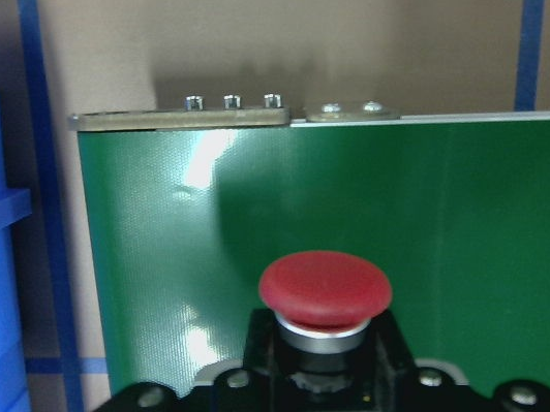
Question: Alignment to the red button, two components please: lateral and vertical.
A: 0.003 m to the left and 0.023 m up
B: 0.003 m to the left and 0.023 m down
Answer: A: 0.003 m to the left and 0.023 m up

